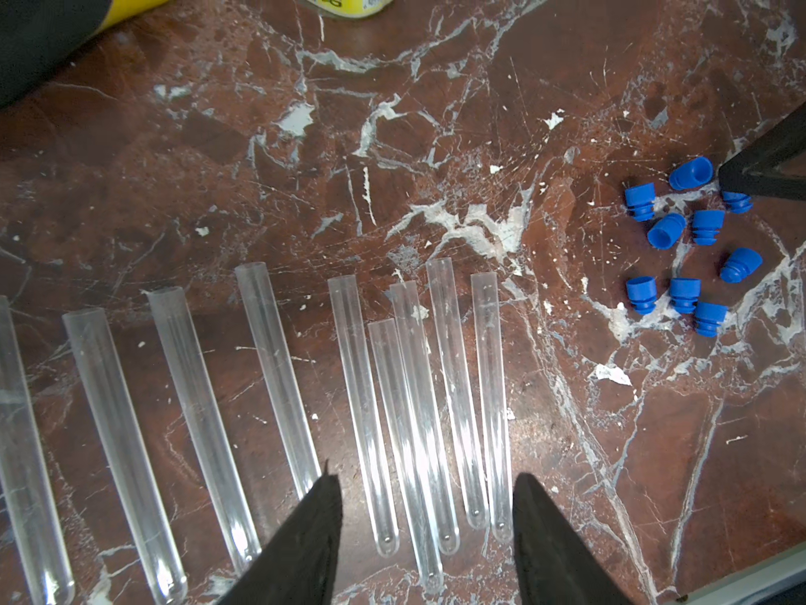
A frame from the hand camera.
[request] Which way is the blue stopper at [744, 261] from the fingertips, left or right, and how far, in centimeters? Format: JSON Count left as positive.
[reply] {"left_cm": -21.0}
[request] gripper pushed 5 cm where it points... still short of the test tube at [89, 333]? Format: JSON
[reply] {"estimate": true}
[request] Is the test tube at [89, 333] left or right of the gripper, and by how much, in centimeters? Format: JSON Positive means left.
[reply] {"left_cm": 17.3}
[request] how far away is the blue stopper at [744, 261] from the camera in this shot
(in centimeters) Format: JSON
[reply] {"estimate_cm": 22.3}
